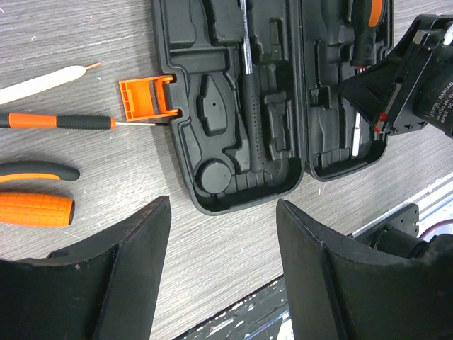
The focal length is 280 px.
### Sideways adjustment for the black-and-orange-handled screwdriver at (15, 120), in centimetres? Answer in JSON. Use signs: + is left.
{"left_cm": 16.3}

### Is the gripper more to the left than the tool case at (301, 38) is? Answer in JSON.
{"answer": true}

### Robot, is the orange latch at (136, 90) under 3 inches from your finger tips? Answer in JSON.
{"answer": false}

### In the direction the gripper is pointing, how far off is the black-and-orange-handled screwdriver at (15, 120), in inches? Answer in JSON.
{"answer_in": 3.3}

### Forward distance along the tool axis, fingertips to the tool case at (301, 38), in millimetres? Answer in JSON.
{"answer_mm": 215}

